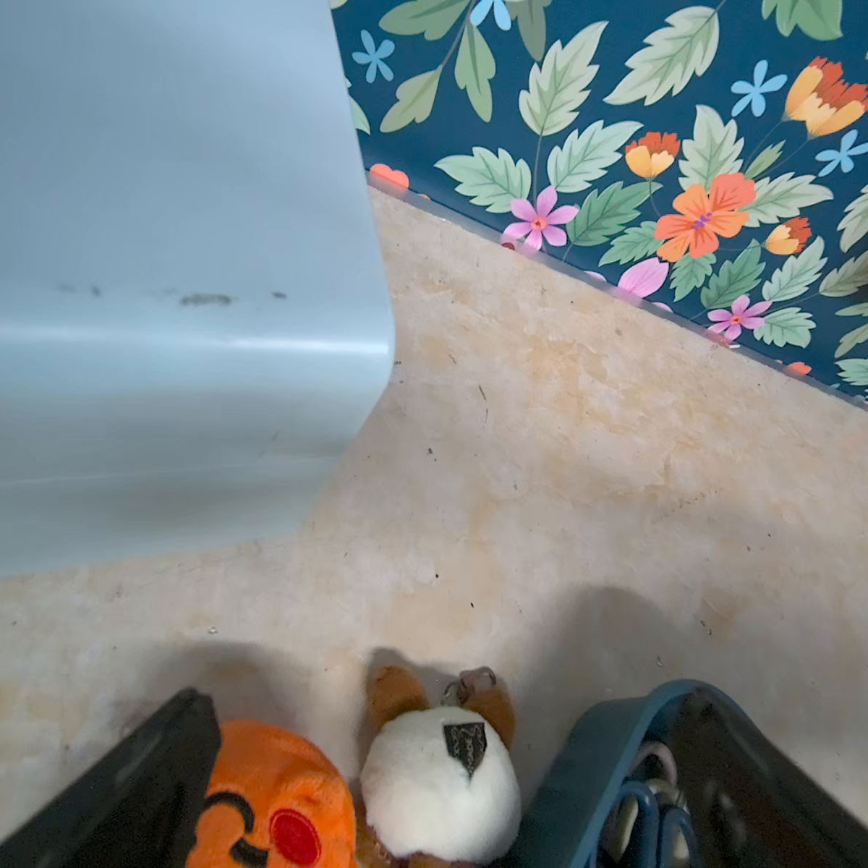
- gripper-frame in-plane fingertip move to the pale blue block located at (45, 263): left by 0.071 m; up by 0.075 m
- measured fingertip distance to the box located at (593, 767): 0.162 m
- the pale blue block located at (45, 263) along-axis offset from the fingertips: 0.026 m
